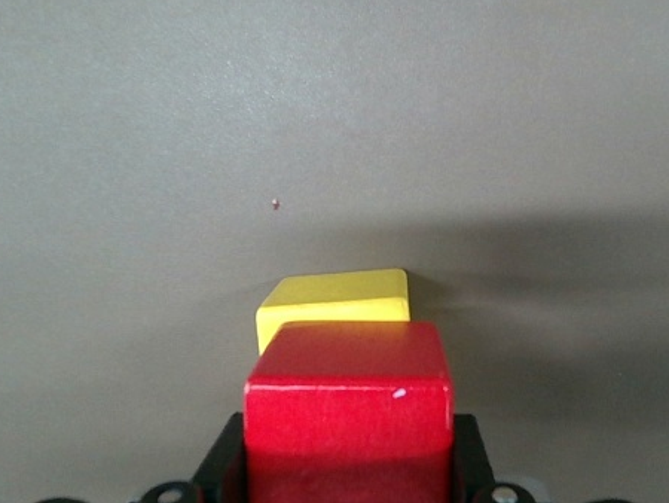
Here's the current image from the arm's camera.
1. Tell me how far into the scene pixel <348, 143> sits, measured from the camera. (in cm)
22.3 centimetres
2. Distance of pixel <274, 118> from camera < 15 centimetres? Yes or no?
No
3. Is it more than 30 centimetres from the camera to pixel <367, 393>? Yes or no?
No
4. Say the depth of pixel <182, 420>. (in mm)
250 millimetres
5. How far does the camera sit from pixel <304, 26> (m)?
0.216 metres
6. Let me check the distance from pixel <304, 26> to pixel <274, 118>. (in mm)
36 millimetres
